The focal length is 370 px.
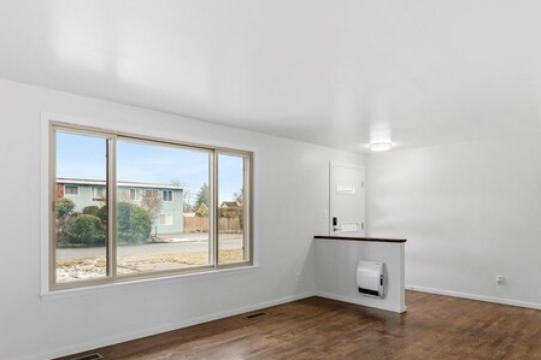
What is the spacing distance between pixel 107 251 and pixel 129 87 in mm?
1673

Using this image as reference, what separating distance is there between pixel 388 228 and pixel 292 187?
2339 mm

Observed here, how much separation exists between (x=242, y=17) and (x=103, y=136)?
2.24 metres

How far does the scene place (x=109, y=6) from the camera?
6.97 feet

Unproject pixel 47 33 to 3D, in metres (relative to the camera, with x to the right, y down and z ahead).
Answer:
(-1.45, -0.95, 2.40)

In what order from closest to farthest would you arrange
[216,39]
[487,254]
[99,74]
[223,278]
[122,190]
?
[216,39]
[99,74]
[122,190]
[223,278]
[487,254]

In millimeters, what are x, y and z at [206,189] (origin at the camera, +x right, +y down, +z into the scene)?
(-847, 133, 4865)

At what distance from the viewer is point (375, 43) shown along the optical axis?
2.67 m

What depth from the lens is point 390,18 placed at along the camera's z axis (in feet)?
7.68

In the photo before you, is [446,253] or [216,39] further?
[446,253]

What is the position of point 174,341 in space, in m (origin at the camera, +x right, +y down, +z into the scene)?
(-1.02, 1.70, 3.77)

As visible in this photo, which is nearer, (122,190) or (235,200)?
(122,190)

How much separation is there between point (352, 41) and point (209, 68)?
1120 mm

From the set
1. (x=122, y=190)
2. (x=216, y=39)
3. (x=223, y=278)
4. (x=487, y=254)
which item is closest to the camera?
(x=216, y=39)

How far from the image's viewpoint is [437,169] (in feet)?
21.2

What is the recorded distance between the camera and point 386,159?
7.19m

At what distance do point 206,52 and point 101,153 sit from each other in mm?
1797

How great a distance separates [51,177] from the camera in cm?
339

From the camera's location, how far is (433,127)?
518 centimetres

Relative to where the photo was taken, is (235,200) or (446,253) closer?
(235,200)

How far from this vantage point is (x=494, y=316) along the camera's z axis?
492cm

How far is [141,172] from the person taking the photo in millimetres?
4155

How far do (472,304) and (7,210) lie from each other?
599 centimetres
